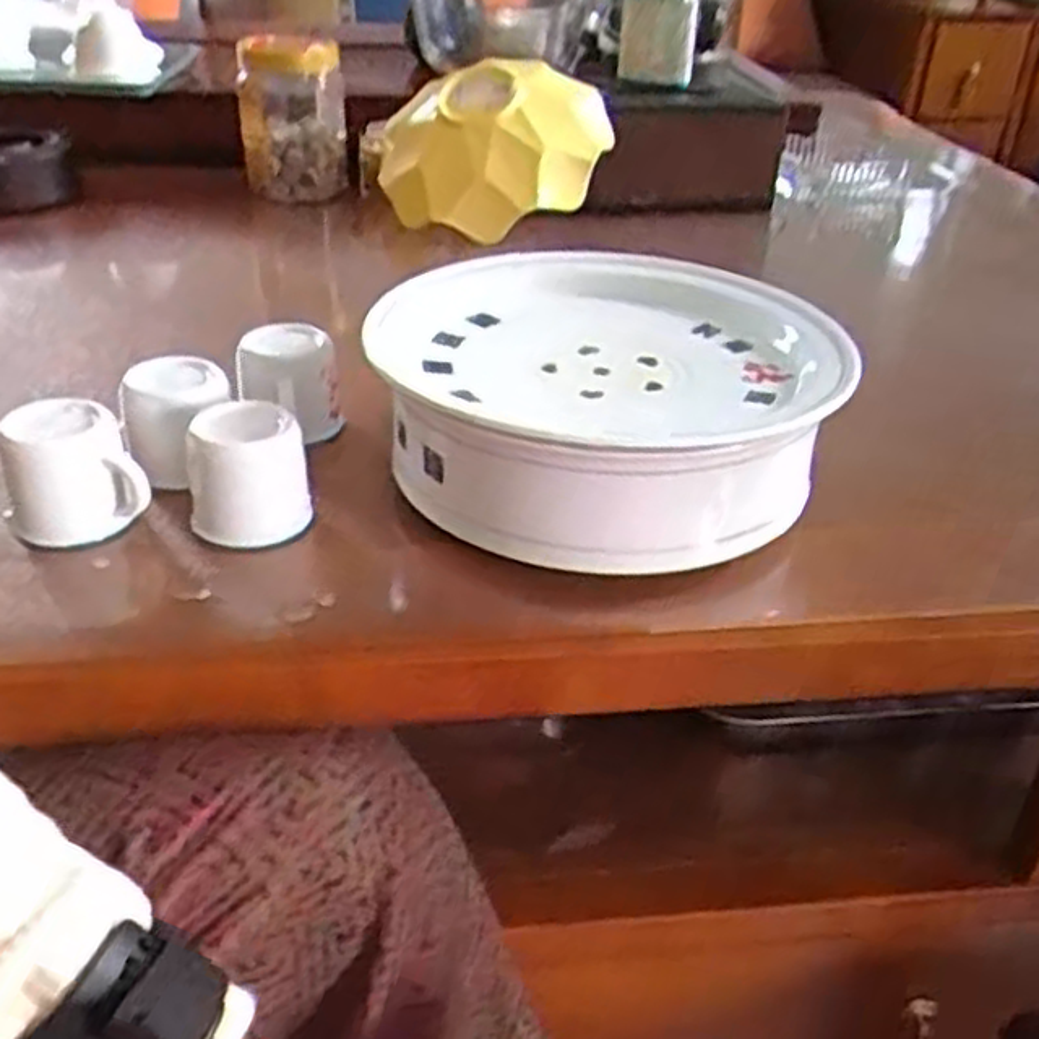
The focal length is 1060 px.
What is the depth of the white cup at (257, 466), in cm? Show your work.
Opposite edges: (249, 401), (249, 551)
Actual size ~ 6.8 cm
Apparent size = 551 - 401 = 150 px
Depth = focal length * actual size / apparent size = 1060 * 6.8 / 150 = 48.1 cm
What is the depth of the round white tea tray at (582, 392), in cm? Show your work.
Opposite edges: (364, 354), (861, 354)
Actual size ~ 24.9 cm
Apparent size = 861 - 364 = 497 px
Depth = focal length * actual size / apparent size = 1060 * 24.9 / 497 = 53.1 cm
